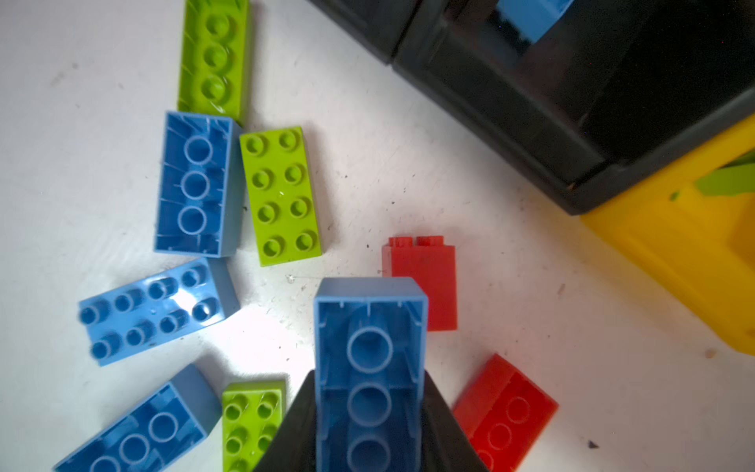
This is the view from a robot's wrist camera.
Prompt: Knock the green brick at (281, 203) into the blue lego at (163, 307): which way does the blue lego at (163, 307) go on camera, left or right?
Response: left

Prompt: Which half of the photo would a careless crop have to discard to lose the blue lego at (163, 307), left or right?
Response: left

